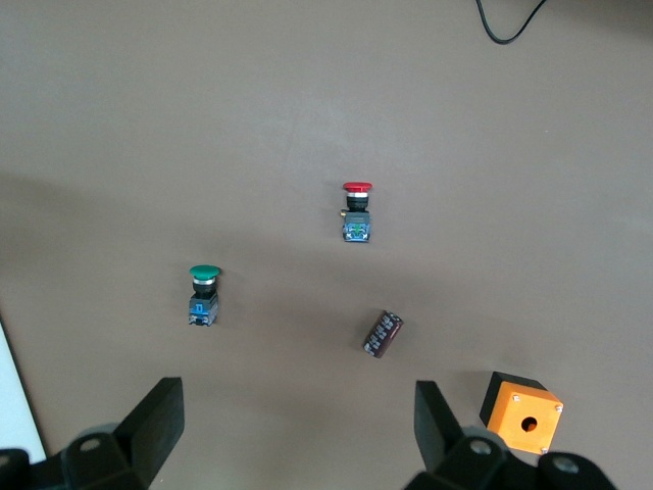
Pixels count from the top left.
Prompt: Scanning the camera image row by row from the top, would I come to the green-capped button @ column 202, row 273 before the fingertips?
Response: Yes.

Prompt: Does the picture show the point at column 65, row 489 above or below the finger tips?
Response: Below.

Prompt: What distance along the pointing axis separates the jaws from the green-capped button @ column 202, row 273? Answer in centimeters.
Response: 36.5 cm.

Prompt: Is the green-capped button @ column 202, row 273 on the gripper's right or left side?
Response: Left.

